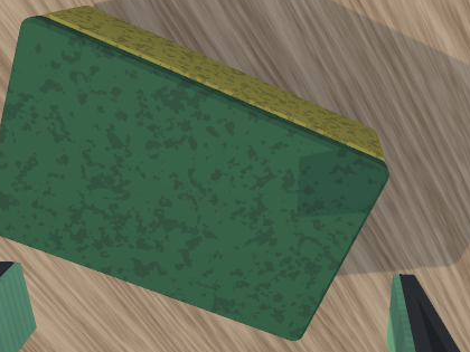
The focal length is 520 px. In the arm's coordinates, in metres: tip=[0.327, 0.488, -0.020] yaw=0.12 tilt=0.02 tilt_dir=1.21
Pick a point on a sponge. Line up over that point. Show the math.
Sponge: at (177, 171)
Where the gripper would land: (236, 219)
Error right in the image ≈ -0.013 m
Error up in the image ≈ 0.014 m
Image right, in the arm's axes = (cos(yaw), sin(yaw)) = (cos(0.12), sin(0.12)) = (0.993, 0.120)
Image up, in the arm's axes = (-sin(yaw), cos(yaw)) = (-0.120, 0.993)
Move = error right × image right + error up × image up = -0.013 × (0.993, 0.120) + 0.014 × (-0.120, 0.993) = (-0.015, 0.012) m
New position = tip + move = (0.327, 0.488) + (-0.015, 0.012) = (0.312, 0.500) m
Length of the move = √((-0.015)² + 0.012²) = 0.019 m
Lined up before the move (within 0.02 m)? 0.019 < 0.02, so yes
